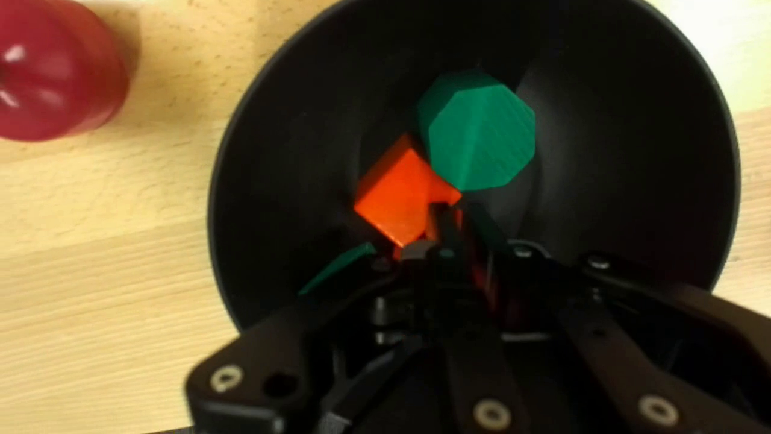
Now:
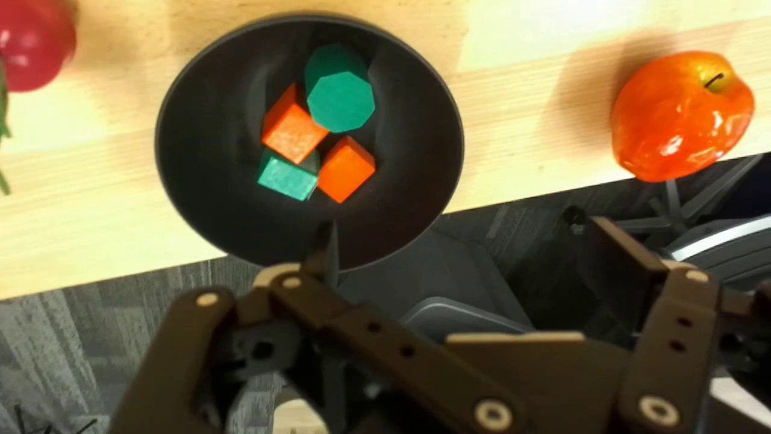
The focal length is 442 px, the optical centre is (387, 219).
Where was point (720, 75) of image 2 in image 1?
out of view
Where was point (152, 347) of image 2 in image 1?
on the gripper
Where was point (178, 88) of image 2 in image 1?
[251, 117]
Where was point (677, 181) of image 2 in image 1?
out of view
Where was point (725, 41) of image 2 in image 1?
out of view
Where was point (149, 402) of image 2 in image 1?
on the gripper
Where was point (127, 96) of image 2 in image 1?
[187, 171]
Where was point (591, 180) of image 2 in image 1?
out of view
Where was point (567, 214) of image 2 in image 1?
hidden
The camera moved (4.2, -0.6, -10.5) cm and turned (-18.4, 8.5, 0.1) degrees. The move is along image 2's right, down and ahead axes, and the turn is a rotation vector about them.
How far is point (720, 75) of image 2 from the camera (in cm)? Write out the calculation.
Match in image 1: out of view, so can't triangulate
Estimated depth ≈ 27.2 cm
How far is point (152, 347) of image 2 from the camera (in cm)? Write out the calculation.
Match in image 1: it moves with the camera, so can't triangulate
Estimated depth ≈ 8.8 cm
